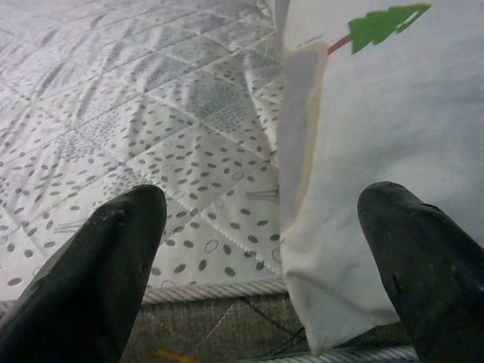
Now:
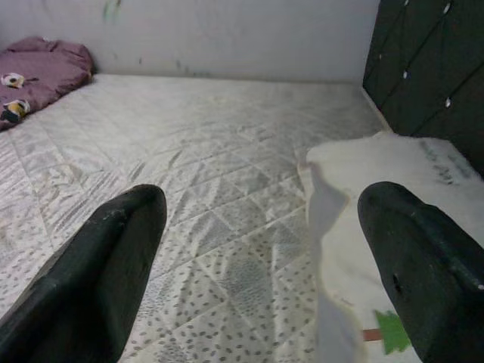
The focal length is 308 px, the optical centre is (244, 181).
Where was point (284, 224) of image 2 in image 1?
[254, 50]
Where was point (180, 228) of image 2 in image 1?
[118, 72]
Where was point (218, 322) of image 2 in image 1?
[189, 143]
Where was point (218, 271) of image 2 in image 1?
[179, 98]
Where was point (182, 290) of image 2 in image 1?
[132, 122]
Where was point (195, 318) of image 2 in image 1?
[156, 145]
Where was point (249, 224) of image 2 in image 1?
[208, 55]
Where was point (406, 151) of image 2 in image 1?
out of view
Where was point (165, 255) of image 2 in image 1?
[102, 97]
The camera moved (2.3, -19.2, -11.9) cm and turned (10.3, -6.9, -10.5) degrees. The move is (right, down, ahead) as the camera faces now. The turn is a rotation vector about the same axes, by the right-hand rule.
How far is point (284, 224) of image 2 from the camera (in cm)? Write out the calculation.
In image 1: (254, 50)
Lens distortion: small
Without the rotation = (254, 50) rotated by (-10.3, 6.9, 10.5) degrees = (308, 117)
Parallax in y = 117 - 224 = -107 px
Pixels from centre = 117 - 181 = -64 px
Depth = (focal length * move down - pixels from centre * move ahead) / parallax = (308 * (-19.2) - (-64) * (-11.9)) / (-107) = (-5913.6 - 761.6) / (-107) = -6675.2 / (-107) = 62.4 cm
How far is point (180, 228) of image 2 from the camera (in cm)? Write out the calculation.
In image 1: (118, 72)
Lens distortion: small
Without the rotation = (118, 72) rotated by (-10.3, 6.9, 10.5) degrees = (179, 118)
Parallax in y = 118 - 228 = -110 px
Pixels from centre = 118 - 181 = -63 px
Depth = (focal length * move down - pixels from centre * move ahead) / parallax = (308 * (-19.2) - (-63) * (-11.9)) / (-110) = (-5913.6 - 749.7) / (-110) = -6663.3 / (-110) = 60.6 cm
